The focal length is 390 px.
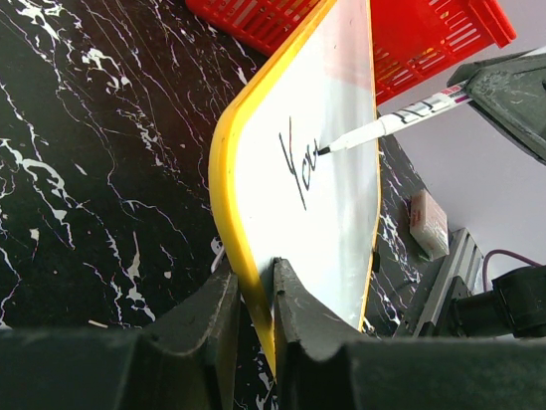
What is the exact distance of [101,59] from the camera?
32.6cm

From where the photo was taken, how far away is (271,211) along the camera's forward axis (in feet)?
0.462

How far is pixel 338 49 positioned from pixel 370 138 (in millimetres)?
76

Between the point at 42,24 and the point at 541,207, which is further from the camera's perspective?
the point at 541,207

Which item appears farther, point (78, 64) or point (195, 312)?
point (78, 64)

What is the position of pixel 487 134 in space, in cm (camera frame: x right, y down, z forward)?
(40.5, -13.2, 74.5)

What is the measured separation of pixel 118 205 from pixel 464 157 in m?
0.708

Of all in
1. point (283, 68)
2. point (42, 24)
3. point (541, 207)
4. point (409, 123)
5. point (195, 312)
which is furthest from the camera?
point (541, 207)

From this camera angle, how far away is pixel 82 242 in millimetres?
242

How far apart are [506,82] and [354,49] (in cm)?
13.0

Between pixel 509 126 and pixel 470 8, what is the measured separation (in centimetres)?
37.8

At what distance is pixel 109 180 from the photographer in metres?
0.277

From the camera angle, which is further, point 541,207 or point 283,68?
point 541,207

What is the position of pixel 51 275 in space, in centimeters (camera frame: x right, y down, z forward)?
(-13.0, 4.1, 22.0)

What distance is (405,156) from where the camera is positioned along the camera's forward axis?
0.774m

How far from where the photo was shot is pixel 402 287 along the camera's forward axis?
52.0 centimetres

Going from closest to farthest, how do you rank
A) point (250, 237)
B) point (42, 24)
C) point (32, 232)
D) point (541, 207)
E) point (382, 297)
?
point (250, 237), point (32, 232), point (42, 24), point (382, 297), point (541, 207)

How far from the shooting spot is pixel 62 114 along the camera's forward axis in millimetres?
274

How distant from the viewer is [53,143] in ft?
0.850

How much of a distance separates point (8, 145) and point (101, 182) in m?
0.060

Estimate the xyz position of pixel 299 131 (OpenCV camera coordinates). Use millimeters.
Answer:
(12, -32, 174)

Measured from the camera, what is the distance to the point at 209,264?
1.005 ft

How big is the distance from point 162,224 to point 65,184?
0.073 meters
